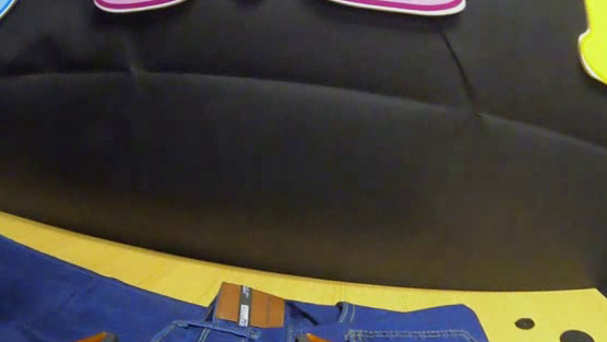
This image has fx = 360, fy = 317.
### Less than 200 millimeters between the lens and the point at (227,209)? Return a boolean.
False

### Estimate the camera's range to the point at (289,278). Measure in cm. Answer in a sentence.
The range from the camera to the point at (289,278) is 41.7 centimeters.

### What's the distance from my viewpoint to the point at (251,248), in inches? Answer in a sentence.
From the viewpoint of this photo, the point at (251,248) is 16.3 inches away.

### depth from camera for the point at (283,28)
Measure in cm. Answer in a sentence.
In camera coordinates, the point at (283,28) has a depth of 30.4 centimeters.

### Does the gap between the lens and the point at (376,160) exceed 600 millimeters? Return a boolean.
False

